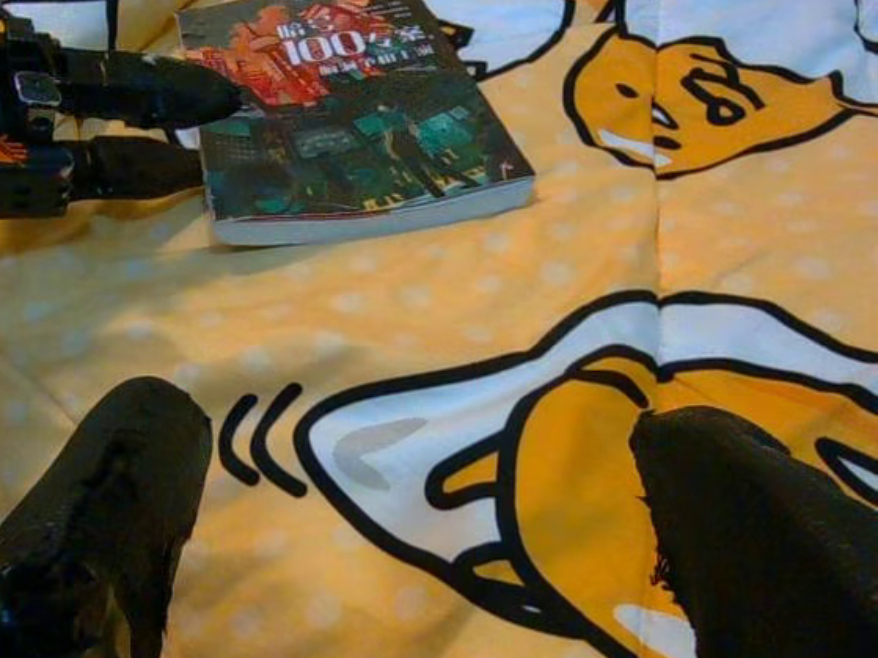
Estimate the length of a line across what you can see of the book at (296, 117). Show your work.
True size ≈ 14.0 cm
Opposite edges: (200, 134), (477, 88)
Size in pixels = √((477 − 200)² + (134 − 88)²) = 281 px
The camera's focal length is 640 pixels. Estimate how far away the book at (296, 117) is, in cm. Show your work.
Depth = focal length × true size / size in pixels = 640 × 14.0 / 281 = 31.9 cm
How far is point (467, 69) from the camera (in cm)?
34.8
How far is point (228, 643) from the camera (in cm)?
21.0
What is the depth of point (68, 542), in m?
0.06
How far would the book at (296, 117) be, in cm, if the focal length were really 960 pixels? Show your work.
Depth = focal length × true size / size in pixels = 960 × 14.0 / 281 = 47.8 cm
